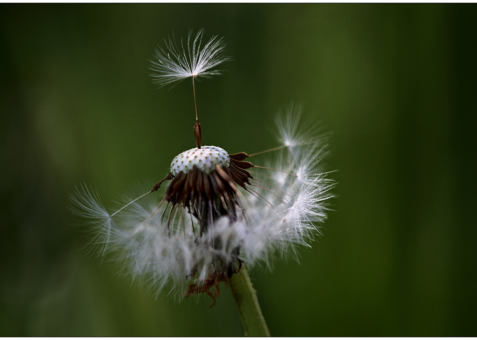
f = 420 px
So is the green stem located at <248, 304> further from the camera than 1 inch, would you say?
Yes.

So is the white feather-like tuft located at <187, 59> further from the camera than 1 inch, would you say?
Yes.

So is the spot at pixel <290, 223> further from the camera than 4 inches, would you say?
No.

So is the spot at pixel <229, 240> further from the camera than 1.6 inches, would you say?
Yes.

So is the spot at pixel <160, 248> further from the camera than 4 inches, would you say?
No.

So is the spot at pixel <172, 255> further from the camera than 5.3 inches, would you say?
No.

